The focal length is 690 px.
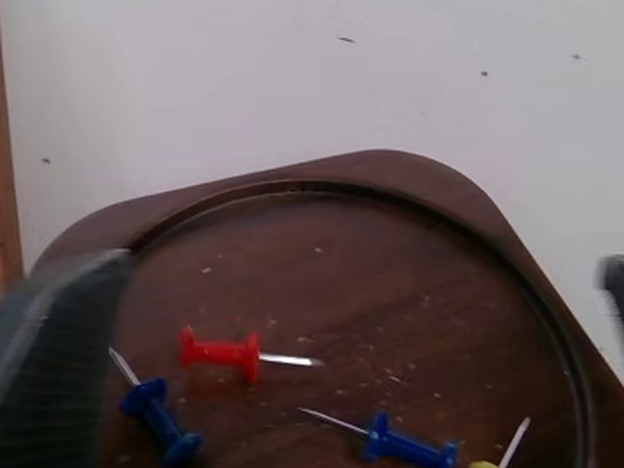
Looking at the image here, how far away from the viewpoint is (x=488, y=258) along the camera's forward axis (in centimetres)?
13.9

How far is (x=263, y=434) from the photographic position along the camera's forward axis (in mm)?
113

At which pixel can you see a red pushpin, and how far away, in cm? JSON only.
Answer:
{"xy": [222, 349], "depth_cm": 12.0}

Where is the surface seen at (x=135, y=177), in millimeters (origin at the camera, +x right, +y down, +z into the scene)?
(-41, -13, 155)

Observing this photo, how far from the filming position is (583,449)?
4.46 inches

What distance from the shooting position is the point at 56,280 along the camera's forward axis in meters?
0.08

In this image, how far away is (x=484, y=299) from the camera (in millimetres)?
133

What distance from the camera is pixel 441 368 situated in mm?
123

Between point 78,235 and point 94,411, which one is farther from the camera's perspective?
point 78,235

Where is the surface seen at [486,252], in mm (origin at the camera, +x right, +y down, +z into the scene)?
(35, 4, 140)

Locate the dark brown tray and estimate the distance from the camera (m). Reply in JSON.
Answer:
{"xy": [381, 251], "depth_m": 0.138}

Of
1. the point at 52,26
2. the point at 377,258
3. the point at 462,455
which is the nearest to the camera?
the point at 462,455

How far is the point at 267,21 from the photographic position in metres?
0.20

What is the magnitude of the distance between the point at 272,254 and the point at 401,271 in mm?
26

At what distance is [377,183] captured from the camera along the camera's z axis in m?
0.15

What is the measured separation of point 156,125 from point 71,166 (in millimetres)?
24

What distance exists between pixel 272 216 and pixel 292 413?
43mm

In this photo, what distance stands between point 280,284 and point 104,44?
0.10 metres
